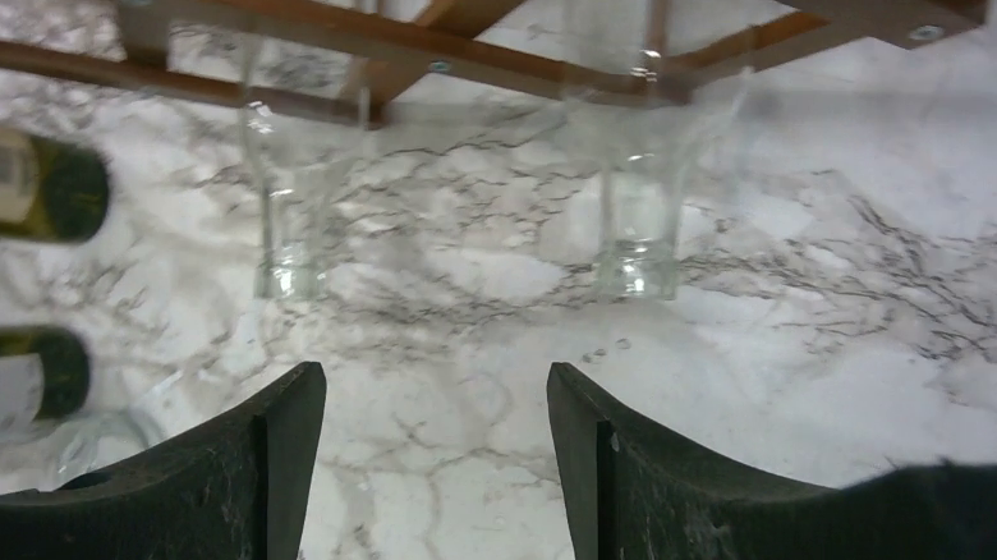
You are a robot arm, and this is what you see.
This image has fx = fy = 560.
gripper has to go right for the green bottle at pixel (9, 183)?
no
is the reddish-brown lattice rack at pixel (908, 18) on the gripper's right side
yes
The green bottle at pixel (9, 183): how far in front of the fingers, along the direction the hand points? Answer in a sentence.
The along-axis distance from the fingertips to the green bottle at pixel (9, 183) works out to 18.4 centimetres.
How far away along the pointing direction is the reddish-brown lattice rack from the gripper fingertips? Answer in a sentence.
Projected onto the approach axis, the distance from the fingertips to the reddish-brown lattice rack comes to 8.0 centimetres.
